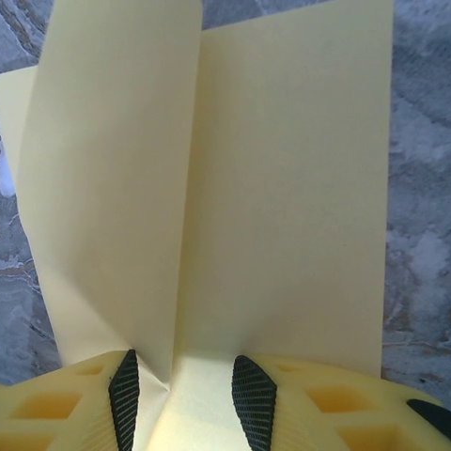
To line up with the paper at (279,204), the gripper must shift right.
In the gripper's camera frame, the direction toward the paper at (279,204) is up.
